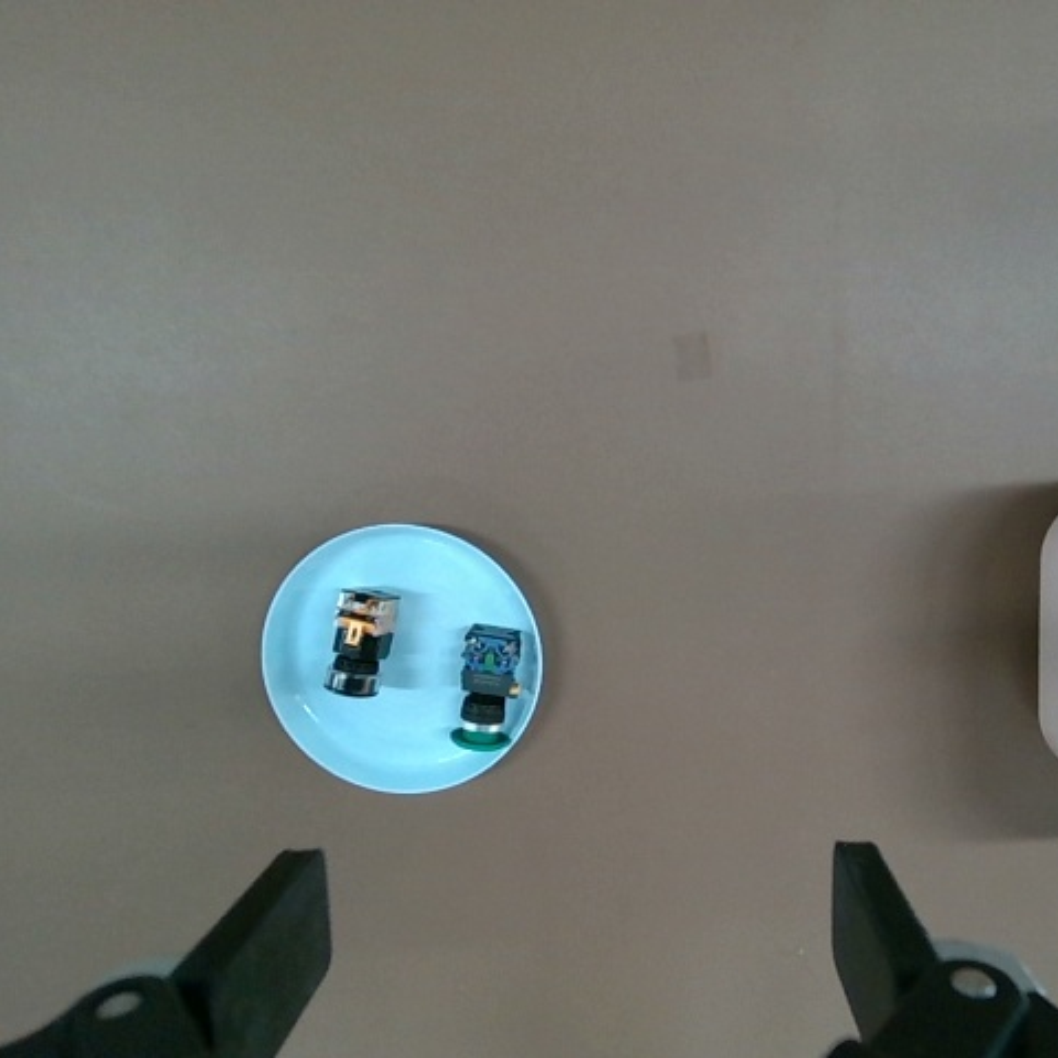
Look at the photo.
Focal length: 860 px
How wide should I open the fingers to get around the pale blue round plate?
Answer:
0.186 metres
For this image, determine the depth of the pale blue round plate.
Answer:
0.589 metres
